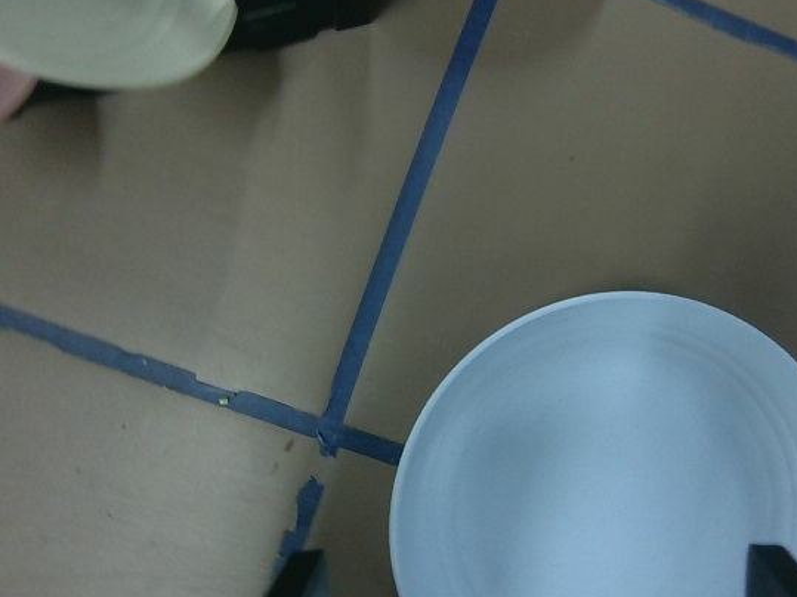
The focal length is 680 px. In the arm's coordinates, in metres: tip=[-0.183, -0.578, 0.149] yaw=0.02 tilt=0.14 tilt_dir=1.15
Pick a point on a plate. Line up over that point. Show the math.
Plate: at (593, 472)
Spot straight below the gripper: (485, 454)
Error right in the picture ≈ 0.050 m
Error up in the picture ≈ -0.010 m
Picture right, in the arm's axes = (cos(yaw), sin(yaw)) = (cos(0.02), sin(0.02)) = (1.000, 0.020)
Picture up, in the arm's axes = (-sin(yaw), cos(yaw)) = (-0.020, 1.000)
Move = error right × picture right + error up × picture up = 0.050 × (1.000, 0.020) + (-0.010) × (-0.020, 1.000) = (0.050, -0.009) m
Goal = tip + move = (-0.183, -0.578) + (0.050, -0.009) = (-0.133, -0.587) m
Length of the move = √(0.050² + (-0.009)²) = 0.051 m
Lined up before moving (within 0.02 m)? 0.051 ≥ 0.02, so no
